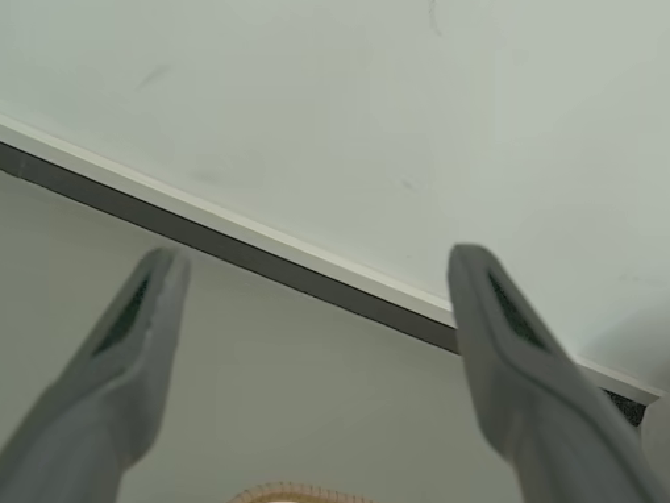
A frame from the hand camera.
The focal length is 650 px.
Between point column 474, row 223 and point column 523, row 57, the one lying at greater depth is point column 474, row 223.
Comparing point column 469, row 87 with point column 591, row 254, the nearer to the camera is point column 469, row 87.
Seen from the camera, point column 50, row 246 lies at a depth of 66.4 centimeters.
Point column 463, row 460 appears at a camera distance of 73.0 centimeters.
